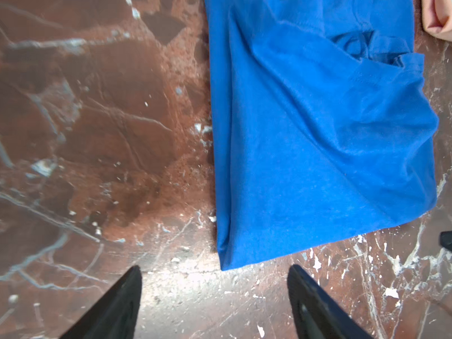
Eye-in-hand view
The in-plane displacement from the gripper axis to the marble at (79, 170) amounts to 9.2 cm to the left and 2.8 cm up.
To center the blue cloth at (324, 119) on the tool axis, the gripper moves 9.7 cm to the right and 4.9 cm up.
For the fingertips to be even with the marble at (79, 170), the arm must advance 5.7 cm.
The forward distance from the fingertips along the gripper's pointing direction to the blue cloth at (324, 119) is 10.3 cm.
